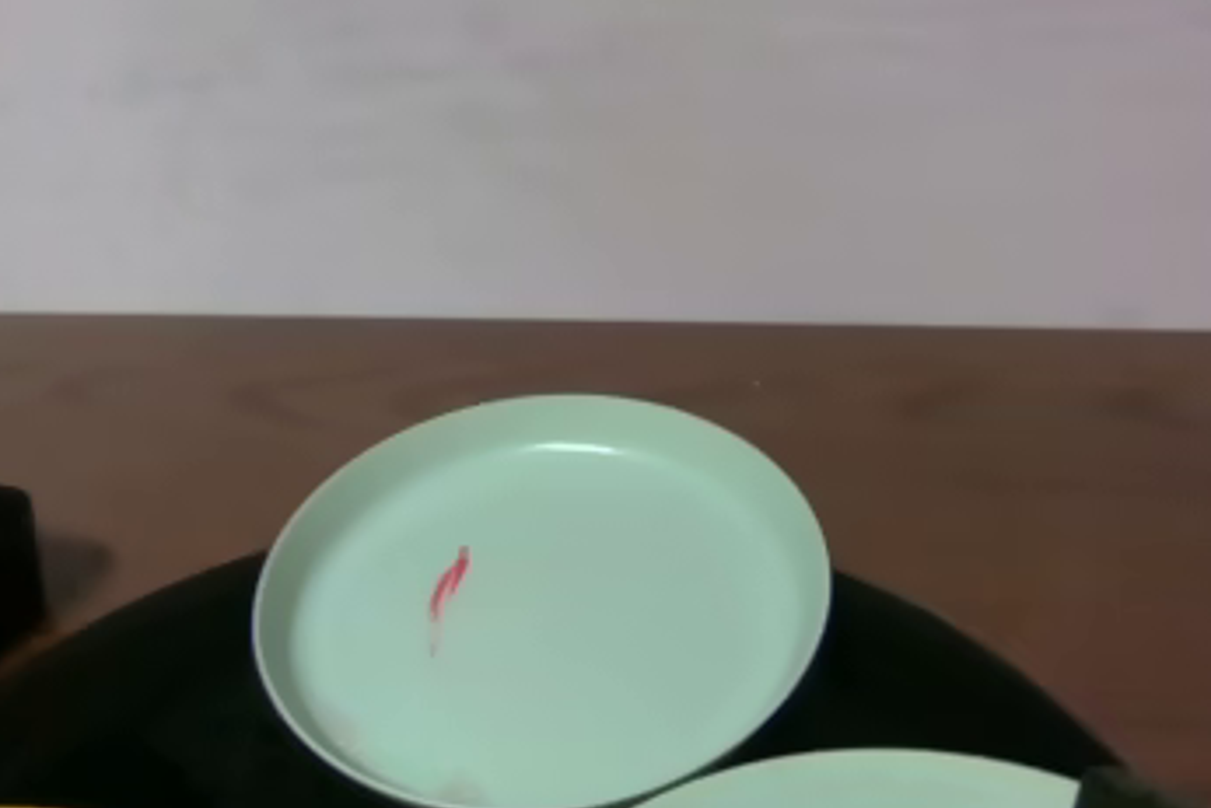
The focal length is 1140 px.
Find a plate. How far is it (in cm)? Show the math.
Pixel: (544, 592)
Endpoints: (273, 697), (814, 516)
Apparent size = √((814 − 273)² + (697 − 516)²) = 570 px
Real size ≈ 18.3 cm
Depth = focal length × real size / apparent size = 1140 × 18.3 / 570 = 36.6 cm
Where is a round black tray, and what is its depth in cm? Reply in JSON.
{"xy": [134, 732], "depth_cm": 36.4}
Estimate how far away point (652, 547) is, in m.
0.393
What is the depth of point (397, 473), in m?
0.423
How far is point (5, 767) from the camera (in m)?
0.355
